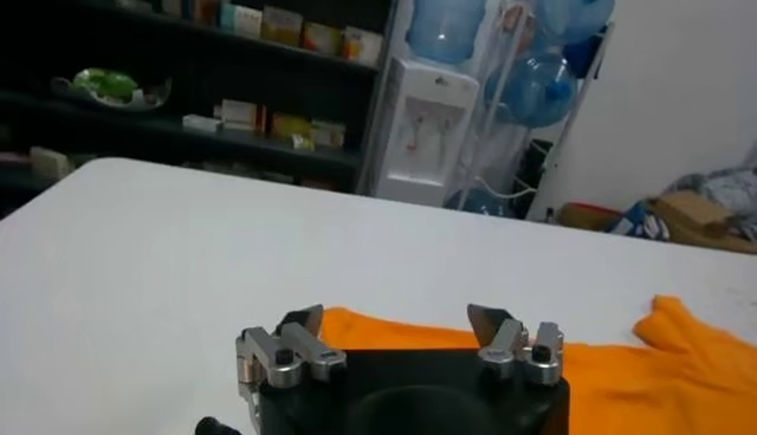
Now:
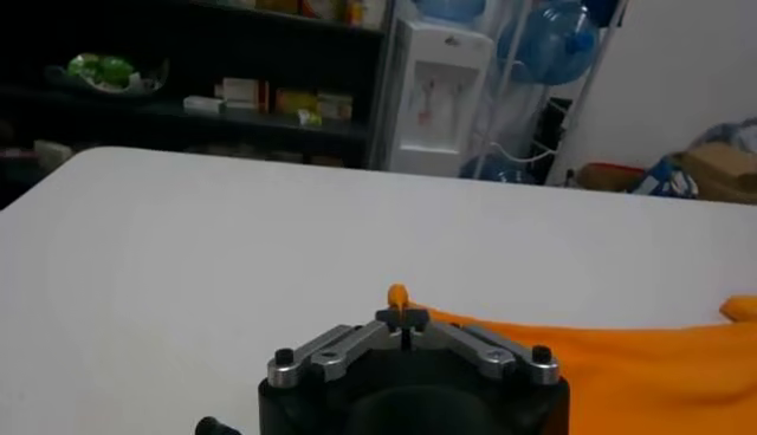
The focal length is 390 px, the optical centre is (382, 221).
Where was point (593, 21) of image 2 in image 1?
[571, 73]
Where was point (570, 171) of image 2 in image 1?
[550, 210]
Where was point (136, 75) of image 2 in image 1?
[139, 91]
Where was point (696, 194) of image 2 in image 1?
[667, 237]
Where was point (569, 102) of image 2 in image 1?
[550, 144]
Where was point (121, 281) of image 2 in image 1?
[124, 275]
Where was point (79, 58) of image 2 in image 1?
[86, 72]
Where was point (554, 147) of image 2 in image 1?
[535, 185]
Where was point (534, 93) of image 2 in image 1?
[517, 134]
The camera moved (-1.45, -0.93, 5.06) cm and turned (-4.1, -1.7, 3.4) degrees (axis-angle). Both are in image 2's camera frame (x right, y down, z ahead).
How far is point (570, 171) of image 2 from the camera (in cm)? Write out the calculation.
Match in image 1: (550, 210)
Lens distortion: small
Corrected for the turn = (550, 210) rotated by (4.1, 1.7, -3.4) degrees = (563, 171)
Parallax in x = 563 - 570 = -7 px, too small to triangulate
Depth ~ 185.3 cm
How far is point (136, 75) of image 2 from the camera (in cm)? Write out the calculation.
Match in image 1: (139, 91)
Lens distortion: small
Corrected for the turn = (139, 91) rotated by (4.1, 1.7, -3.4) degrees = (141, 77)
Parallax in x = 141 - 136 = 5 px, too small to triangulate
Depth ~ 135.6 cm
